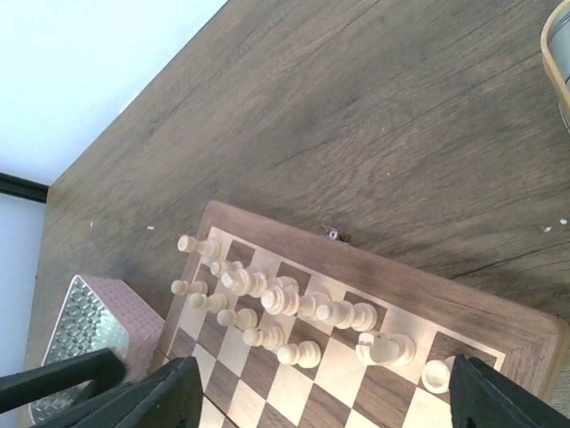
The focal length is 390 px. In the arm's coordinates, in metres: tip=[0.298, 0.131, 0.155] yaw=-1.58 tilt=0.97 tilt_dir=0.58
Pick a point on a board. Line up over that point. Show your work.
Board: pixel (344, 418)
Going straight down, the gripper lands at: (497, 374)
Offset right in the image ~ -0.080 m
Offset up in the image ~ -0.025 m
Image right, in the arm's axes = (cos(yaw), sin(yaw)) = (cos(-1.58), sin(-1.58)) = (-0.009, -1.000)
Image up, in the arm's axes = (-sin(yaw), cos(yaw)) = (1.000, -0.009)
Move = offset right * image right + offset up * image up = -0.080 * (-0.009, -1.000) + (-0.025) * (1.000, -0.009) = (-0.024, 0.080) m
Target = tip + move = (0.298, 0.131) + (-0.024, 0.080) = (0.274, 0.211) m
Length of the move = sqrt((-0.024)**2 + 0.080**2) = 0.084 m
Lined up to begin with (within 0.02 m)? 0.084 >= 0.02, so no
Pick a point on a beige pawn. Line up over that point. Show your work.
Beige pawn: pixel (304, 355)
Going straight down, the gripper lands at: (497, 374)
Offset right in the image ~ -0.101 m
Offset up in the image ~ 0.010 m
Image right, in the arm's axes = (cos(yaw), sin(yaw)) = (cos(-1.58), sin(-1.58)) = (-0.009, -1.000)
Image up, in the arm's axes = (-sin(yaw), cos(yaw)) = (1.000, -0.009)
Move = offset right * image right + offset up * image up = -0.101 * (-0.009, -1.000) + 0.010 * (1.000, -0.009) = (0.011, 0.101) m
Target = tip + move = (0.298, 0.131) + (0.011, 0.101) = (0.309, 0.232) m
Length of the move = sqrt(0.011**2 + 0.101**2) = 0.102 m
Lined up to begin with (within 0.02 m)? 0.102 >= 0.02, so no
